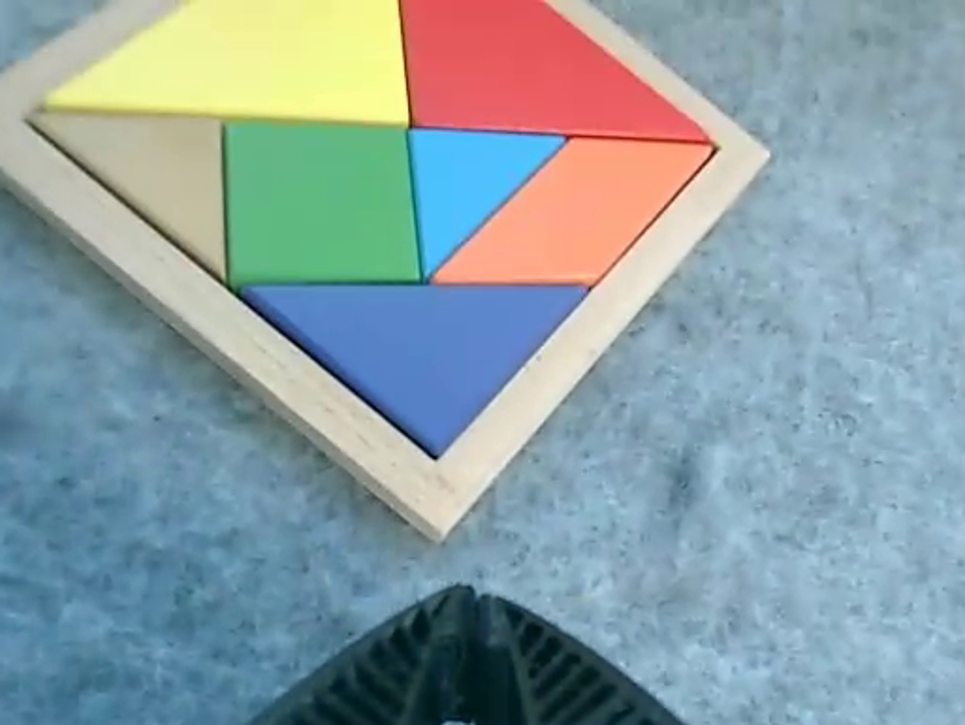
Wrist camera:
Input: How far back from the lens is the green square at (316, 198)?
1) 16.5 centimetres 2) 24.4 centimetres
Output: 1)
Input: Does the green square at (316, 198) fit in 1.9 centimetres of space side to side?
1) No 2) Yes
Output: 1)
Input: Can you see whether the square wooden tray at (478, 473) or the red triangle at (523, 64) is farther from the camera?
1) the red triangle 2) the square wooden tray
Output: 1)
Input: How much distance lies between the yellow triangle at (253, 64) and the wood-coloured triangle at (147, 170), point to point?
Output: 3.2 centimetres
